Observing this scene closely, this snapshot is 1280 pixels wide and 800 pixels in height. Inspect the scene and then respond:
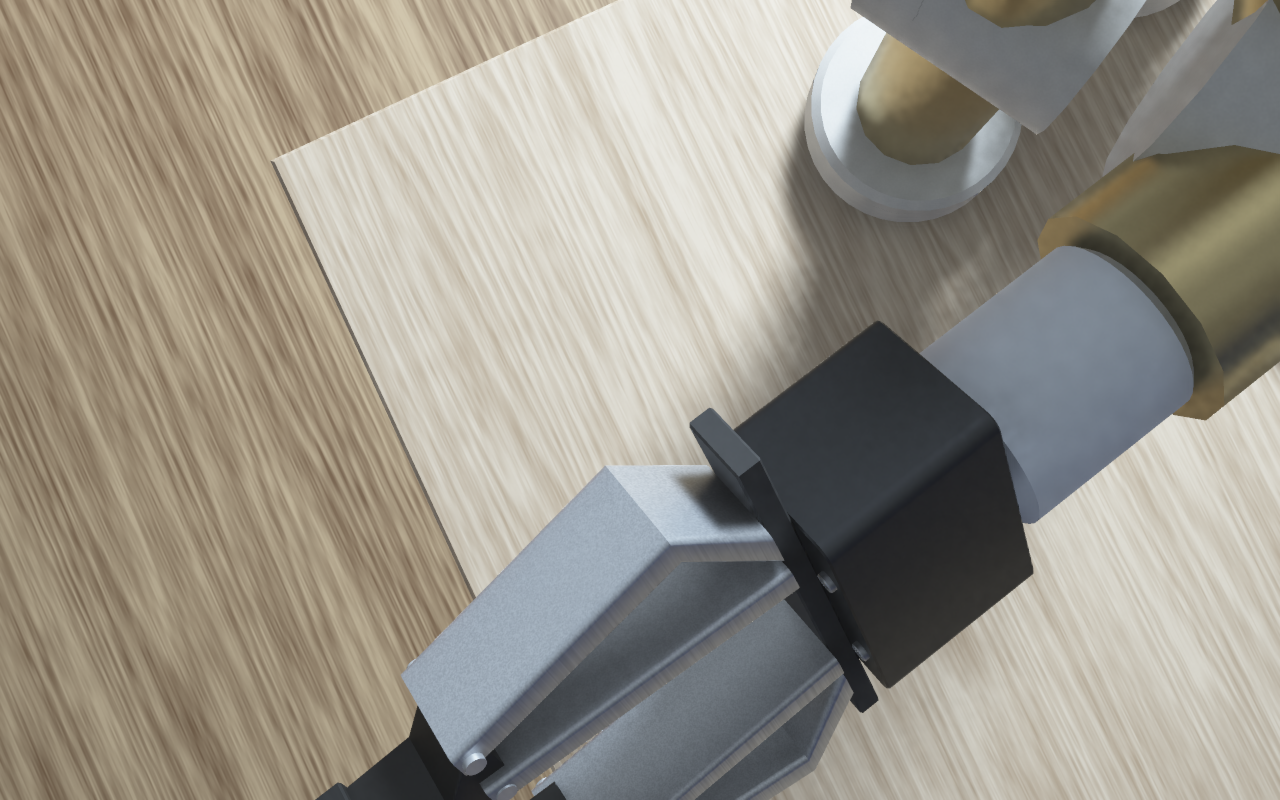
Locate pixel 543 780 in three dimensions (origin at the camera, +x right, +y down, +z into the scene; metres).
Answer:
(-0.023, 0.091, 0.332)

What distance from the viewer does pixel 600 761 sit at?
32.9 cm

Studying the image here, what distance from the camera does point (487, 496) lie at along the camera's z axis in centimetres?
67.7

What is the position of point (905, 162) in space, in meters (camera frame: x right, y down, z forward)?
(0.124, -0.111, 0.653)

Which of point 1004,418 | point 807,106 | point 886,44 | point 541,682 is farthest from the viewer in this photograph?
point 807,106

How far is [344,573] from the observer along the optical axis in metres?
1.611

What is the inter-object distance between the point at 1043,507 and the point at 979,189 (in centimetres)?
37.8

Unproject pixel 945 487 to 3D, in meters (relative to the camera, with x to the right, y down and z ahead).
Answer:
(0.062, 0.018, 0.284)

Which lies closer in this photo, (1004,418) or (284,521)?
(1004,418)

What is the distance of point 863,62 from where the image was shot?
0.657 meters

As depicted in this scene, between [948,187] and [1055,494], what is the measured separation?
37.2cm

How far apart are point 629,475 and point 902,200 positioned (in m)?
0.414

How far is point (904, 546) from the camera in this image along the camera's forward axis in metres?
0.289

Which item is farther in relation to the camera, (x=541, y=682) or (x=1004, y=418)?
(x=1004, y=418)

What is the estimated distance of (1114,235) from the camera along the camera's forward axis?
0.302m

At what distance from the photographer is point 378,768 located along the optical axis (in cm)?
28.8

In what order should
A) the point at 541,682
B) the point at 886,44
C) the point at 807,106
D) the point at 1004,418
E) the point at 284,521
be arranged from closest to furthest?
1. the point at 541,682
2. the point at 1004,418
3. the point at 886,44
4. the point at 807,106
5. the point at 284,521

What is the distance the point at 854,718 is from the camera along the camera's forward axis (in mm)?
670

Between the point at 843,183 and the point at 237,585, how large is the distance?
3.764 feet

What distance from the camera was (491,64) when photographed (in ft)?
2.272

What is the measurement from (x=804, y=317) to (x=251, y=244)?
1.105m

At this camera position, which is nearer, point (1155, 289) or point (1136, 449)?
point (1155, 289)

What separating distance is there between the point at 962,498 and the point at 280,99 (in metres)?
1.496
